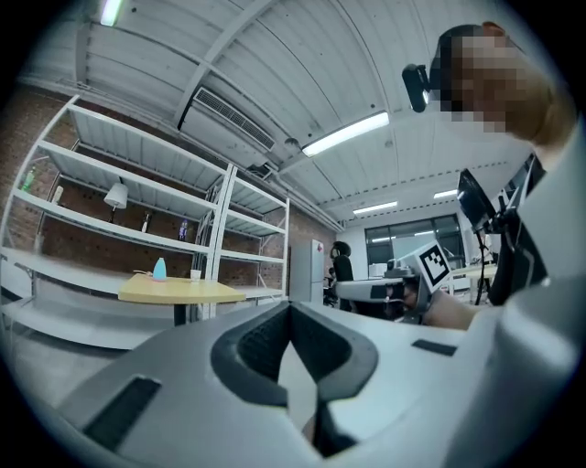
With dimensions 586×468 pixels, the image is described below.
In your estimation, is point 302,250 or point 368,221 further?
point 368,221

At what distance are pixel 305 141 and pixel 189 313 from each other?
2.914 m

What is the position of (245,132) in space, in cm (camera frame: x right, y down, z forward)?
(-60.9, -136.3, 154.5)

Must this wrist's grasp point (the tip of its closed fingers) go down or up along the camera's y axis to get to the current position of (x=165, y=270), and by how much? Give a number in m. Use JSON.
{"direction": "down", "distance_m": 0.168}

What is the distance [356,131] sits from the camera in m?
1.370

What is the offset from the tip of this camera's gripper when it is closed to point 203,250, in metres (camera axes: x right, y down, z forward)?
(-0.767, 0.091, 0.964)

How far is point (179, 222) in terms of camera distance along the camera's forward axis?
1.431 meters

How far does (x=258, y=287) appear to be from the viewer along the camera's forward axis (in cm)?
194.2

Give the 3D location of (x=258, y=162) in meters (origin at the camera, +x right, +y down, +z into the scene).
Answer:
(-0.539, -1.179, 2.077)

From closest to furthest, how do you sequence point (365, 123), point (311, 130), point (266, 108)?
point (365, 123), point (266, 108), point (311, 130)

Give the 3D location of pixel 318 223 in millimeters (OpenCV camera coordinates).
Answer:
(840, -343, 4343)

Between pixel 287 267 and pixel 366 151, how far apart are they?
2721 mm

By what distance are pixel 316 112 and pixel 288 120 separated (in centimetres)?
40.1

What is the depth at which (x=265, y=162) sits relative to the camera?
7.142 ft

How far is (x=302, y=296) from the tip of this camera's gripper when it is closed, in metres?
2.641

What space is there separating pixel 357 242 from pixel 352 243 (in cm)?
17.6

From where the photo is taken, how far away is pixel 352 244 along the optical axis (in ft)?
16.301

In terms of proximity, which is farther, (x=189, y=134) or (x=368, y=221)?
(x=368, y=221)

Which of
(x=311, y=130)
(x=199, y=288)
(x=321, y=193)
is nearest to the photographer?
(x=199, y=288)

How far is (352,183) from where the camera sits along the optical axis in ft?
9.843

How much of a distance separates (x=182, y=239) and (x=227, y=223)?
2.301ft

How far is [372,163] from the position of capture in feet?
7.620

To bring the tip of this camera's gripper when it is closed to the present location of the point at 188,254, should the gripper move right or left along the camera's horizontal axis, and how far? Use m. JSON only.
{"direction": "left", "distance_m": 1.278}

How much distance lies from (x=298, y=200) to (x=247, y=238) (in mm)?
1526

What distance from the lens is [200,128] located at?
1.368 metres

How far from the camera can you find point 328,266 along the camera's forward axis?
4.424 m

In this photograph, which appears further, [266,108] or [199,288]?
[266,108]
